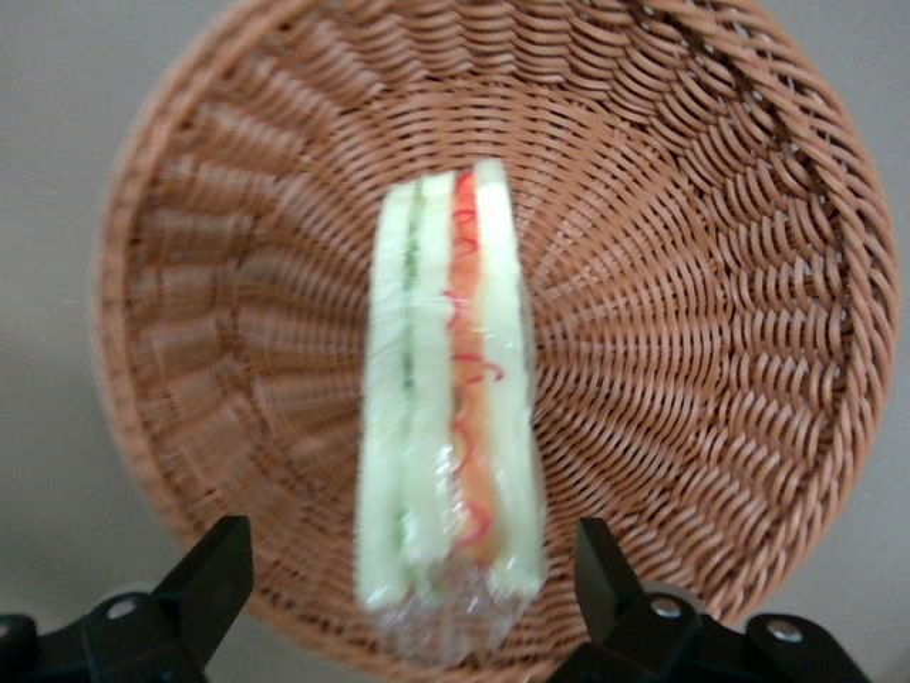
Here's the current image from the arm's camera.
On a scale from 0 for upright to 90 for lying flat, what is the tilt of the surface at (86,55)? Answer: 90°
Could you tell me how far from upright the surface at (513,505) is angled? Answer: 63°
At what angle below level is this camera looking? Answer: 76°
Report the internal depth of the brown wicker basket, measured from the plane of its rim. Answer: 0.043 meters
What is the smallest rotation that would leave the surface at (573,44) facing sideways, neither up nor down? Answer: 38°
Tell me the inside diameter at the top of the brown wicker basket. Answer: 0.280 meters
